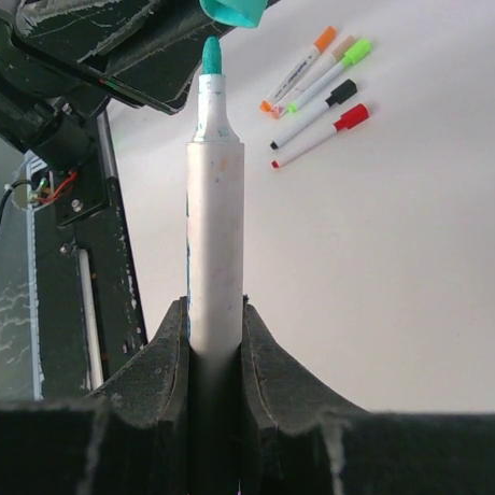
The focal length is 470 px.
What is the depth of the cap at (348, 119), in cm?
43.1
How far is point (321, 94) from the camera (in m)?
0.49
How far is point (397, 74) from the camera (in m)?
0.46
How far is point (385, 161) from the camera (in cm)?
42.7
